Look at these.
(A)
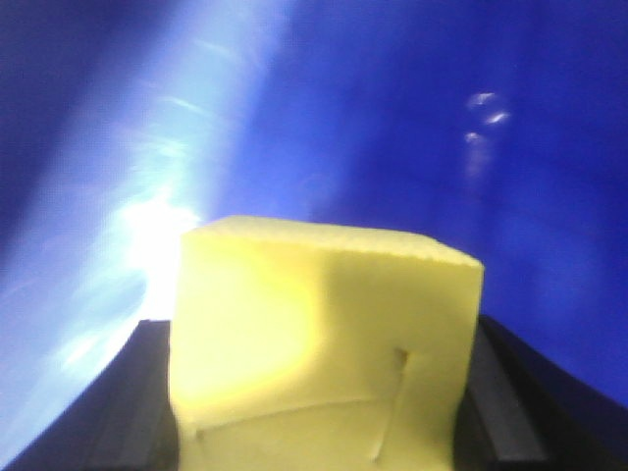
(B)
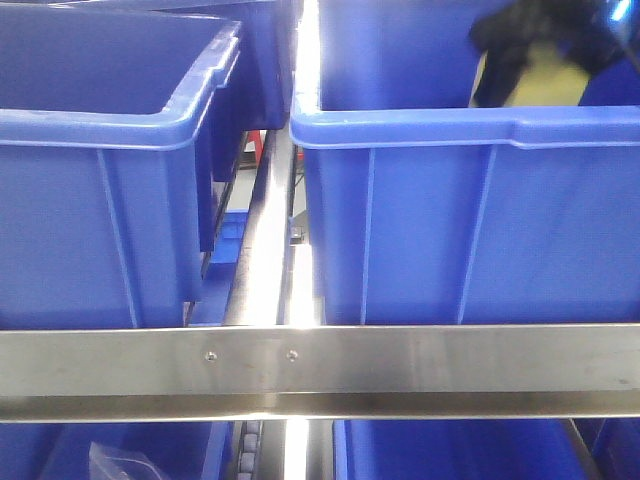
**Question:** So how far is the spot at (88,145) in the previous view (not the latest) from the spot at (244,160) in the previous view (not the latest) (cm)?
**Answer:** 8.0

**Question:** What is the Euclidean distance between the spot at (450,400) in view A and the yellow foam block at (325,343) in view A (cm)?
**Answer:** 2.5

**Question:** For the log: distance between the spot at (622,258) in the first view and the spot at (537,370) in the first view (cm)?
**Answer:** 18.8

